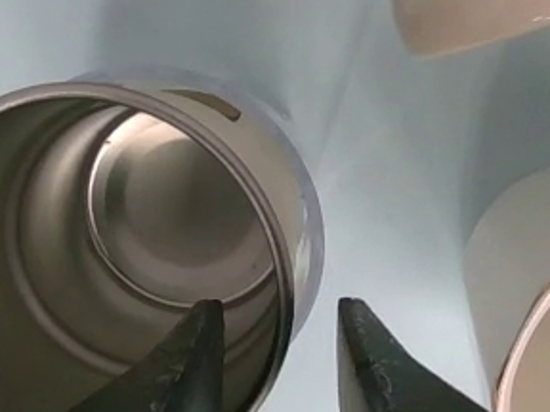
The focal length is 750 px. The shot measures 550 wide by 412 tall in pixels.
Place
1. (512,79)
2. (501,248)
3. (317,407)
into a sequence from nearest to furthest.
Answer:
(501,248), (512,79), (317,407)

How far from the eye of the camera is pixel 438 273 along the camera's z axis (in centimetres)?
26.3

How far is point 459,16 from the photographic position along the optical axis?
0.133 m

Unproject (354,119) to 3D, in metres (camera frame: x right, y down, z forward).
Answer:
(0.027, -0.029, 0.255)

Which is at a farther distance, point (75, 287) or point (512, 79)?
point (512, 79)

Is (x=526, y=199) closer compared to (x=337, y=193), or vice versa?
(x=526, y=199)

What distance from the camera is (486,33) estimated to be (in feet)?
0.432

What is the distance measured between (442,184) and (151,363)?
0.557 feet

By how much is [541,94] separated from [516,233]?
7.7 centimetres

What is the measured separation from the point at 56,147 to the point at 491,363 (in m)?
0.114

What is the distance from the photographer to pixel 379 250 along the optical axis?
0.264 m

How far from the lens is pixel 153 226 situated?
21.5 centimetres

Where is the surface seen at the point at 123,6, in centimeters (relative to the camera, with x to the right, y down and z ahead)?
(-5.1, -6.7, 25.5)

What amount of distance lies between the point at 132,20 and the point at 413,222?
0.119 metres

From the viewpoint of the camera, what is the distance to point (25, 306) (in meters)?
0.178

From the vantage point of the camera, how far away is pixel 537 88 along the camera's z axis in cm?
24.6

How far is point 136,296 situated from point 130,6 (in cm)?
10.3

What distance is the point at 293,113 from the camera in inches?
10.09

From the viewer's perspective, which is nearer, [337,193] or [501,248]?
[501,248]

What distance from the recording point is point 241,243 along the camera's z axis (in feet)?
0.710

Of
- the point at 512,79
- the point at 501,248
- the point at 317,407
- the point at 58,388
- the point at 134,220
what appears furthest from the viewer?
the point at 317,407

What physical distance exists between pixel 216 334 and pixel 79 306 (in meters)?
0.076

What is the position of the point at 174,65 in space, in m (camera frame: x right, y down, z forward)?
(-0.034, -0.048, 0.257)
